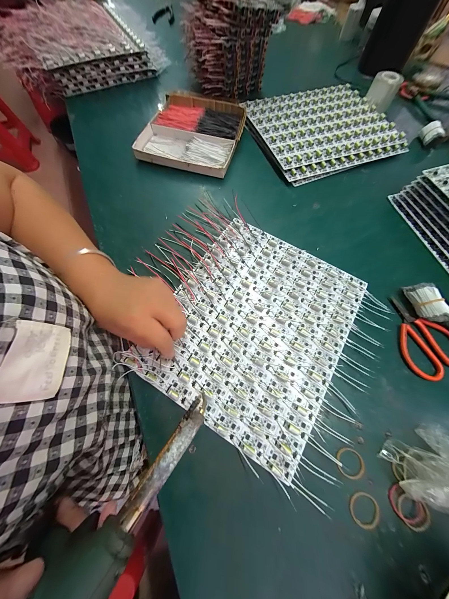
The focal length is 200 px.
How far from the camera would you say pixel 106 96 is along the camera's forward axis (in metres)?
0.509

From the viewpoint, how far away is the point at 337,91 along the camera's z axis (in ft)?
1.538

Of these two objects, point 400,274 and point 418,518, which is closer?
point 418,518

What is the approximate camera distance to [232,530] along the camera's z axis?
198 mm

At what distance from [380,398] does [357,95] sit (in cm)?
64.1

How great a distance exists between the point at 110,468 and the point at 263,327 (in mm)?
252

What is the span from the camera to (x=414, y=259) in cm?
32.1

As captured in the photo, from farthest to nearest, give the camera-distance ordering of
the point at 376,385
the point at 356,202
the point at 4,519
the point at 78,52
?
the point at 78,52
the point at 356,202
the point at 376,385
the point at 4,519

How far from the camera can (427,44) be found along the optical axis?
1.767 ft

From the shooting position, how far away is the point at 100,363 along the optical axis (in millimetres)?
218

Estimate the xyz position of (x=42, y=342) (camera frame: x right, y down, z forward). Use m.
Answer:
(-0.147, 0.035, 0.160)

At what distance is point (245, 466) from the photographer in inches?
8.70

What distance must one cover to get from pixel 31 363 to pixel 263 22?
693 mm

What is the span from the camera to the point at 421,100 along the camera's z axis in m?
0.486

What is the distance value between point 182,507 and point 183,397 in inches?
4.02

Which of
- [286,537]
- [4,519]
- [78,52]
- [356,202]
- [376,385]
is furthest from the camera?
[78,52]

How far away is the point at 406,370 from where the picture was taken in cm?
25.8

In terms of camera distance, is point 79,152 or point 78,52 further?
point 78,52

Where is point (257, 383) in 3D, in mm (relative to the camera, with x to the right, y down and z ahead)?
(42, 106, 251)

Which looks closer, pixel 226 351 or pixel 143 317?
pixel 143 317

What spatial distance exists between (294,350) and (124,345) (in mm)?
224

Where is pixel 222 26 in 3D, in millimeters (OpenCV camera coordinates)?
(-3, -530, 385)

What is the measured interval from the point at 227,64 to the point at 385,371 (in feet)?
2.156
